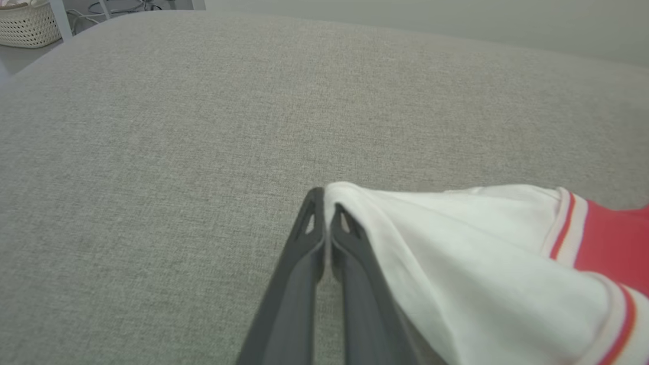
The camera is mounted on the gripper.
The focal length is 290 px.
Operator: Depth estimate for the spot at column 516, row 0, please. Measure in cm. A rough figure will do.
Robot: The spot at column 516, row 0 sits about 51cm away.
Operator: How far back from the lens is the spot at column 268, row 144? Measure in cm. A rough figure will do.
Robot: The depth is 19cm.
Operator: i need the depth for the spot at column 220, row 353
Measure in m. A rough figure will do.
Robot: Roughly 0.12m from the viewpoint.
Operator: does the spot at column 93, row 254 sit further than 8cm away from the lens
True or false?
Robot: true
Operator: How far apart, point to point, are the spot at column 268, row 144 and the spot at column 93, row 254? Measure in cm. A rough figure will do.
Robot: It comes to 11cm.
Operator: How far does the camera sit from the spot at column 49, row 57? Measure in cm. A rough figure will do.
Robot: Maybe 27cm.
